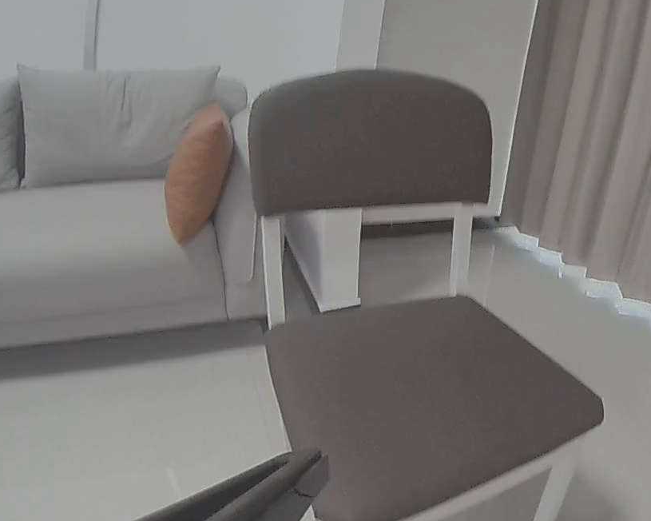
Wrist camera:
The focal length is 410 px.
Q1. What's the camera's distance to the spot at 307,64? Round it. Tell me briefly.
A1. In this image, the depth of the spot at 307,64 is roughly 130 cm.

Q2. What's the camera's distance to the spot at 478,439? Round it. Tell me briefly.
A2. In this image, the depth of the spot at 478,439 is roughly 41 cm.

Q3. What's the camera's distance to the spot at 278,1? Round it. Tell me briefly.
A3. In this image, the depth of the spot at 278,1 is roughly 158 cm.

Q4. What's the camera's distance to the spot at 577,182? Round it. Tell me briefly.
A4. In this image, the depth of the spot at 577,182 is roughly 169 cm.

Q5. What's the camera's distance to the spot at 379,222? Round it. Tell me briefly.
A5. In this image, the depth of the spot at 379,222 is roughly 214 cm.

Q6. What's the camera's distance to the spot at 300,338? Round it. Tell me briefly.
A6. In this image, the depth of the spot at 300,338 is roughly 62 cm.

